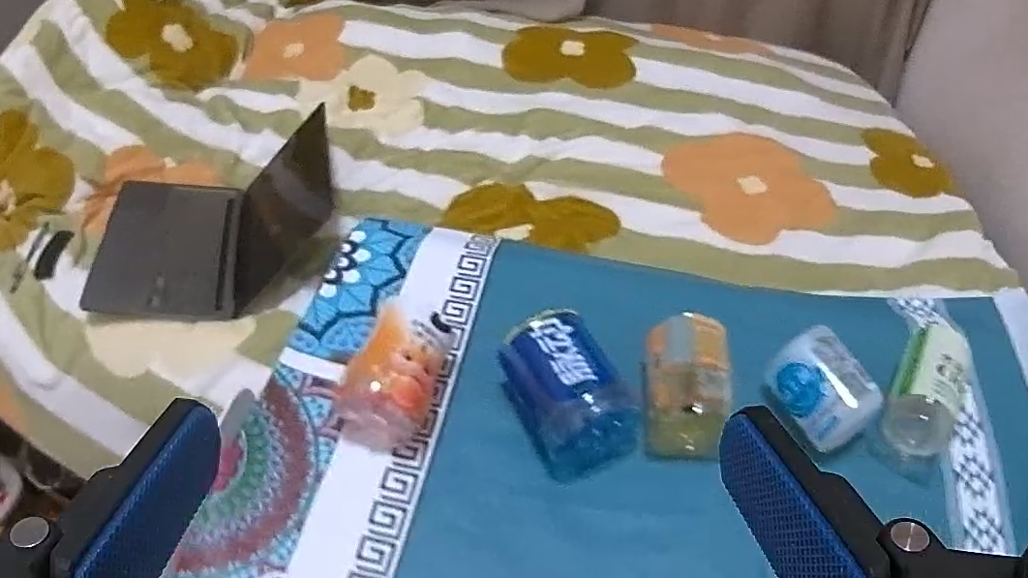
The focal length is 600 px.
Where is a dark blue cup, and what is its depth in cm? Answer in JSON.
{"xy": [568, 393], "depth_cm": 34.1}
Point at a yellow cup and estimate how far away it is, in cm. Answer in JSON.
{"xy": [686, 383], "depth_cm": 34.6}
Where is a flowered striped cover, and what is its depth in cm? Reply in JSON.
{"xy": [574, 97], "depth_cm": 104.9}
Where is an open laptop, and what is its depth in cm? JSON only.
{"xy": [220, 239], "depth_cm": 81.2}
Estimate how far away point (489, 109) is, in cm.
103.4
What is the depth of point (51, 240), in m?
0.763
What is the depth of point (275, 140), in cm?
96.3
